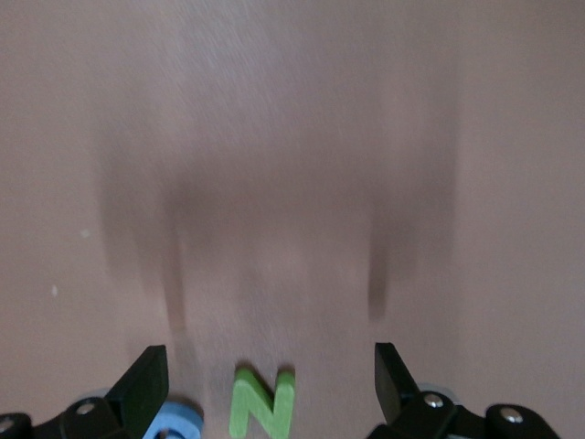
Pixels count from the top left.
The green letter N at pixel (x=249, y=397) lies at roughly 16.7 centimetres from the camera.
